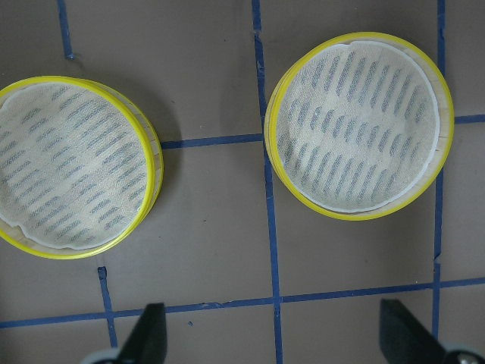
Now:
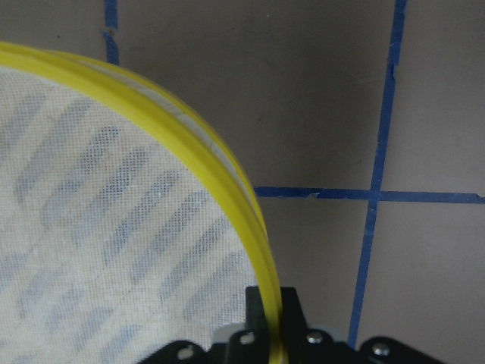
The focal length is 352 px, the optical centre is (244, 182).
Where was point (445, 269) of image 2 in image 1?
out of view
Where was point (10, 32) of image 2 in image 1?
[194, 41]
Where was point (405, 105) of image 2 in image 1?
[453, 55]
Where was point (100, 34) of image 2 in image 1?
[250, 35]
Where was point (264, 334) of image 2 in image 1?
on the gripper
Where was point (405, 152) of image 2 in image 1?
[458, 88]
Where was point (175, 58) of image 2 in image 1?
[298, 43]
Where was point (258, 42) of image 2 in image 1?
[351, 26]
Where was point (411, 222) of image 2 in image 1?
[470, 138]
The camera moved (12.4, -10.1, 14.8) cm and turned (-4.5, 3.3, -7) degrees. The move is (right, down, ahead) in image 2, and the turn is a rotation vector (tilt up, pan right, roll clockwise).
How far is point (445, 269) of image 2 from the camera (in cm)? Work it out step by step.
Match in image 1: out of view, so can't triangulate
Depth ≈ 36.0 cm
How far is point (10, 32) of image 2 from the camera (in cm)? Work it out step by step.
Match in image 1: (194, 41)
Lens distortion: small
With the camera's turn undone = (194, 41) rotated by (4.5, -3.3, 7) degrees = (191, 0)
Shift in x = 191 − 10 = 181 px
Pixels from centre = 191 − 244 = -53 px
Depth = (focal length × move right − pixels from centre × move ahead) ÷ shift = (352 × 12.4 − (-53) × 14.8) ÷ 181 = (4364.8 − (-784.4)) ÷ 181 = 5149.2 ÷ 181 = 28.4 cm
